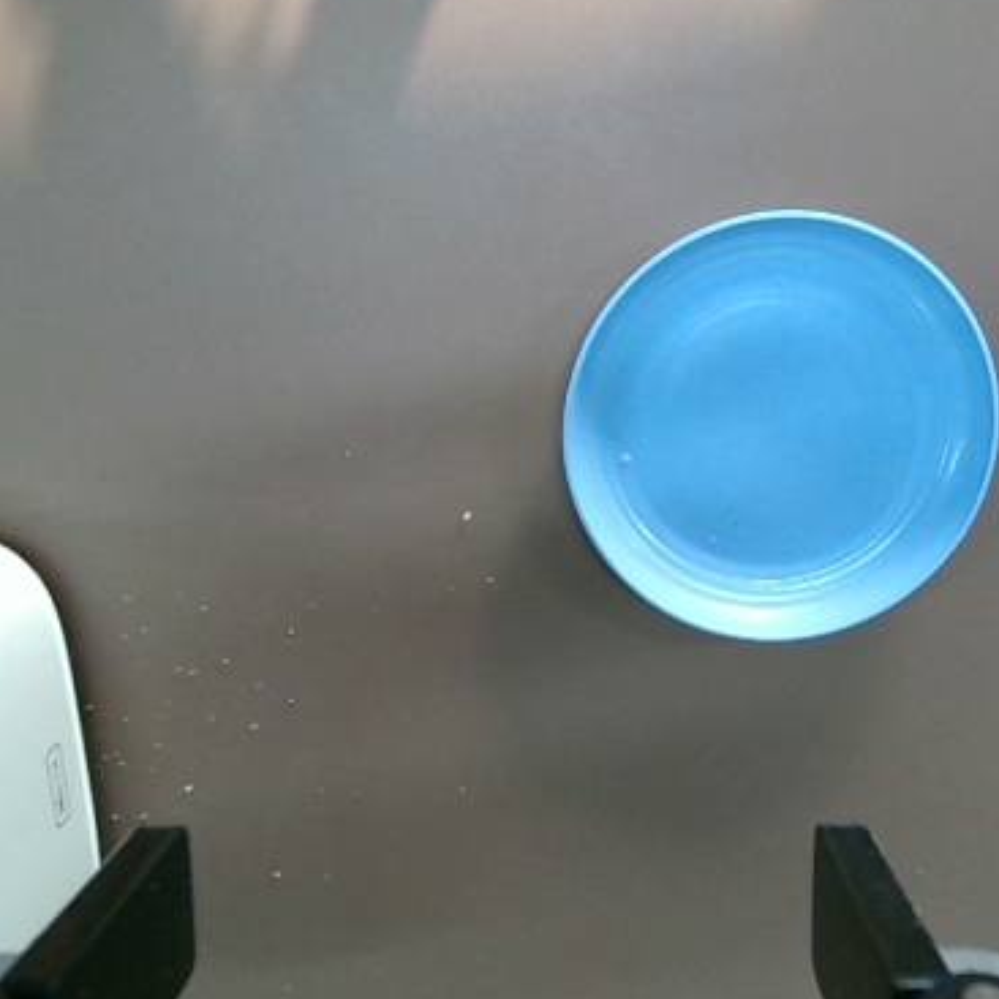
### The blue plate seen at 785,398: left or right of the hand?
From what I can see, right.

### In the wrist-mounted camera's frame, is an up or a down shift needed to point at the blue plate seen at 785,398?
Up, in its own frame.

### how far is the blue plate seen at 785,398 in front of gripper along the direction its pointing
(in centimetres)
33.5 cm more.

